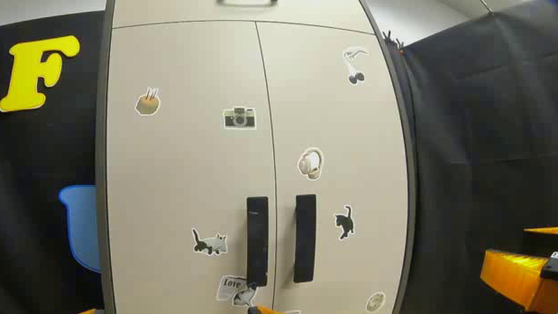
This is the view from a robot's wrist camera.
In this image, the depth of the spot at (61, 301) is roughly 0.591 m.
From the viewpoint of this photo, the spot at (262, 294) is 0.410 m away.
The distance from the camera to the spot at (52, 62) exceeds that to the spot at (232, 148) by 0.252 m.
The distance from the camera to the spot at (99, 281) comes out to 0.651 m.
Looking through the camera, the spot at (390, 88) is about 0.529 m away.
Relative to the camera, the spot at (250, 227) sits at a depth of 0.381 m.
